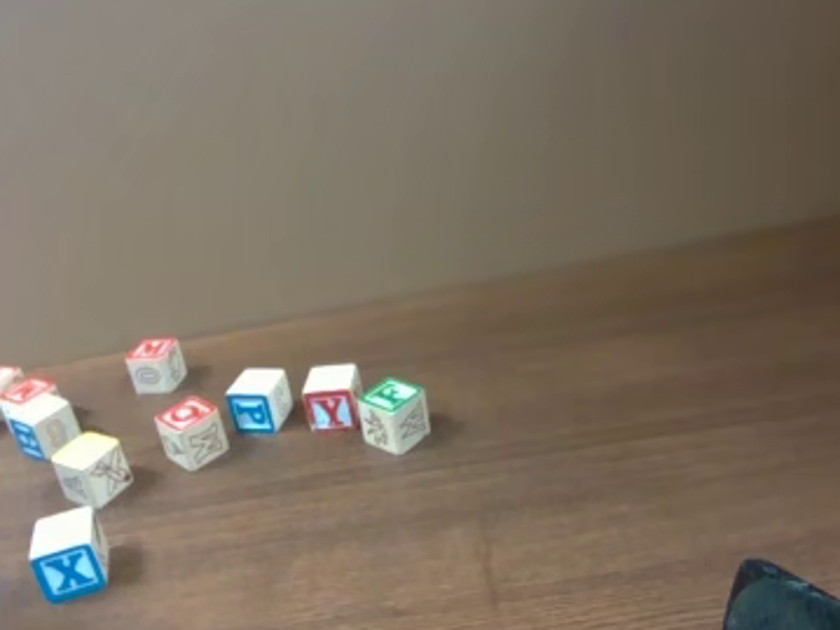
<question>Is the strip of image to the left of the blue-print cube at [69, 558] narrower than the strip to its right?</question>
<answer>yes</answer>
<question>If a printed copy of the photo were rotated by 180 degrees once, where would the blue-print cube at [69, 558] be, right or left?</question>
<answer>right</answer>
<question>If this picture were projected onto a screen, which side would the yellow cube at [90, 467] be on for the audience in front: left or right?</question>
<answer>left</answer>
